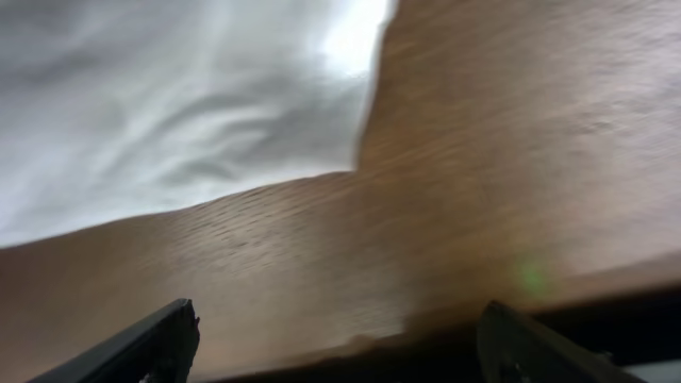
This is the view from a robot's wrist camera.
Query: Measure the straight-line distance from point (160,305) to point (222,118). Measure in meters. Number only.
Result: 0.172
Query: What's the camera's distance to point (463,182) (meters)? Number only.
Result: 0.149
Query: How do point (584,221) and point (160,305) compare, which is closer to the camera?
Result: point (584,221)
Query: I want to know how far point (222,118) is from the camera. Measure in meters. Number only.
Result: 0.144
Query: which is nearer, point (245,188) or point (26,306)
Result: point (245,188)
Query: what is distance of point (680,222) to the camera
Measure in meters. Number only.
Result: 0.149
